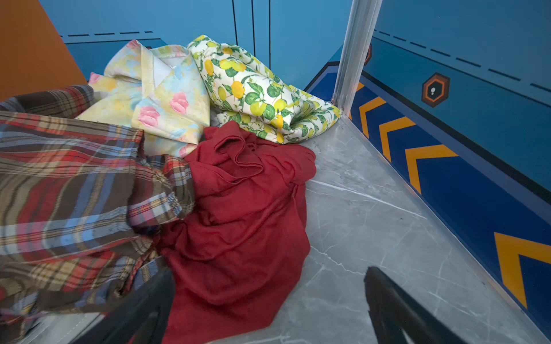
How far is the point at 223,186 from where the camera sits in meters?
0.241

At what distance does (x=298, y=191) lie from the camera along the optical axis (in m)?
0.256

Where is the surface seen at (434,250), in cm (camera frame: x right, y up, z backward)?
(19.9, -9.4, -23.2)

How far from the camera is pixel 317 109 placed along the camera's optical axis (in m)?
0.428

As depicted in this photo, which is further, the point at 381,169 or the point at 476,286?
the point at 381,169

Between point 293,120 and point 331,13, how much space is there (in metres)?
0.294

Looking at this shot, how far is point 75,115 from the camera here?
326 millimetres

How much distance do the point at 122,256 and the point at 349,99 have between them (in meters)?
0.541

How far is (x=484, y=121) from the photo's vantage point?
0.802 ft

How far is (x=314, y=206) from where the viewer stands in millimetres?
275

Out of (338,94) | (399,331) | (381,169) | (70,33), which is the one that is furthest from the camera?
(338,94)

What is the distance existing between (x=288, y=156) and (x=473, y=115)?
0.820ft

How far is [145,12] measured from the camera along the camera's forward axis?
1.190 ft

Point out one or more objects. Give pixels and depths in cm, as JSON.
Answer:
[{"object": "red cloth", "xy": [244, 214], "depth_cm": 23.8}]

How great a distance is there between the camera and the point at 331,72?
0.505 metres

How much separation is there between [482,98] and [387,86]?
167 millimetres

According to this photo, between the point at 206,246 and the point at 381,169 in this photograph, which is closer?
the point at 206,246

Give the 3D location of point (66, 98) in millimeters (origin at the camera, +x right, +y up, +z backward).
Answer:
(-327, 103, -310)
